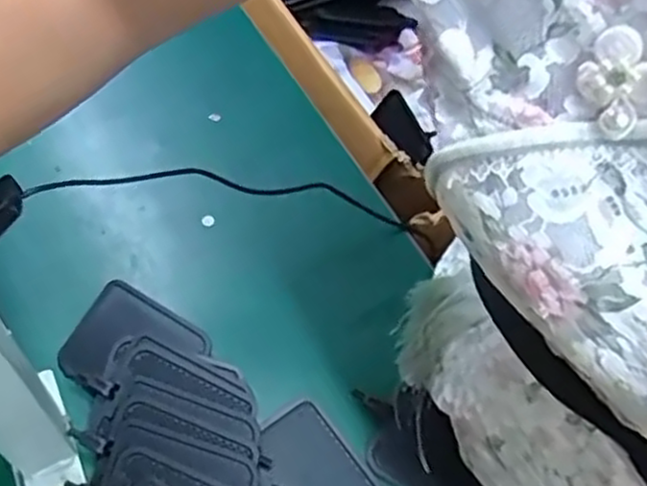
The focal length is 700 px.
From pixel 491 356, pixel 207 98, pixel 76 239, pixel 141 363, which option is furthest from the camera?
pixel 207 98

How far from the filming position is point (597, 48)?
0.208m

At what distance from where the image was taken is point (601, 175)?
0.218 metres

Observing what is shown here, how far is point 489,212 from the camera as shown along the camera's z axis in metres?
0.239

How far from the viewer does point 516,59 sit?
0.716 ft

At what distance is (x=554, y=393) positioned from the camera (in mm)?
359

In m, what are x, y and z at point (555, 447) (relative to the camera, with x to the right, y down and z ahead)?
(0.103, 0.093, 0.355)

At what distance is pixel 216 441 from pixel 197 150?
0.278 meters

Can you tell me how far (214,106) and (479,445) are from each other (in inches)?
14.93

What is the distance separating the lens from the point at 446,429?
1.662ft

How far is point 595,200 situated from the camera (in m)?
0.220

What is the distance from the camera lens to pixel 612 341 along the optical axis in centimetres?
22.9

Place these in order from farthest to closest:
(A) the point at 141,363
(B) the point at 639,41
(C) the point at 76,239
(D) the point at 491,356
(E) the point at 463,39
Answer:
(C) the point at 76,239 > (A) the point at 141,363 > (D) the point at 491,356 > (E) the point at 463,39 > (B) the point at 639,41

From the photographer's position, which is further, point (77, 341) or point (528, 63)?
point (77, 341)

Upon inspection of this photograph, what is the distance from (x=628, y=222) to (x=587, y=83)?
0.041 m

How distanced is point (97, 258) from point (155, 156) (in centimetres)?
11.6

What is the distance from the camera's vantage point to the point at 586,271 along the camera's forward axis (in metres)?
0.225

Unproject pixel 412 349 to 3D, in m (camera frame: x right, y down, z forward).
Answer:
(0.053, 0.066, 0.465)

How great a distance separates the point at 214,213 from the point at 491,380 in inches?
11.18

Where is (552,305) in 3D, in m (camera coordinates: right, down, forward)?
(0.069, 0.019, 0.237)

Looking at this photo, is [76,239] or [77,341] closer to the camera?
[77,341]

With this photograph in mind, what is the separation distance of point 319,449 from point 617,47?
368mm

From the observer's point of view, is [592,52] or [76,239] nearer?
[592,52]
